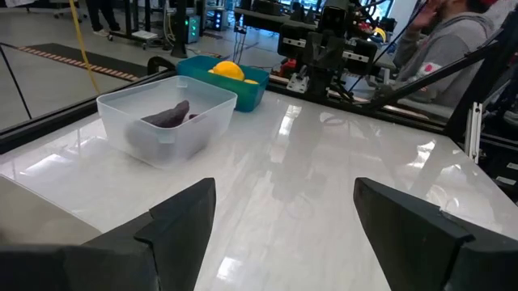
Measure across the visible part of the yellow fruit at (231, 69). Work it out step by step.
True size ≈ 6.0 cm
Edge pixels: (216, 65), (243, 73)
Size in pixels = √((243 - 216)² + (73 - 65)²) = 28 px
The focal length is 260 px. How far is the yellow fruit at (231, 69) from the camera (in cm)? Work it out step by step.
Depth = focal length × true size / size in pixels = 260 × 6.0 / 28 = 55.7 cm
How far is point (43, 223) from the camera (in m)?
0.180
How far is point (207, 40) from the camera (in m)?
4.781
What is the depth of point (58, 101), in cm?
213.0
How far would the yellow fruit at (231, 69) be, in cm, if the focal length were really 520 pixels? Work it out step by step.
Depth = focal length × true size / size in pixels = 520 × 6.0 / 28 = 111.4 cm
